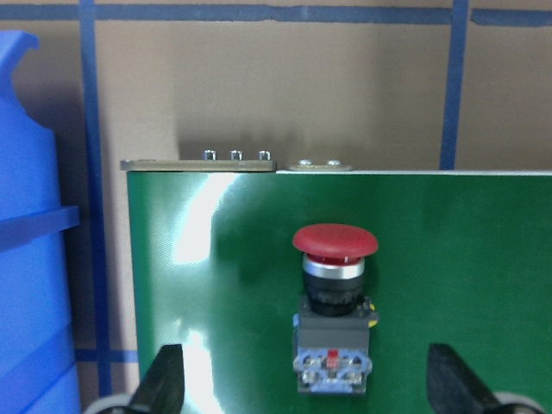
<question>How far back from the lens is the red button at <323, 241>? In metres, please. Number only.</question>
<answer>0.198</answer>
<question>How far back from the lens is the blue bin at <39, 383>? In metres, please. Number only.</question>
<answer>0.250</answer>
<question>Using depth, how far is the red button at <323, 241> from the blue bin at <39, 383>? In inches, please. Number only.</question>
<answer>8.0</answer>
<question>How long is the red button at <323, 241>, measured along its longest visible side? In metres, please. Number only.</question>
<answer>0.042</answer>
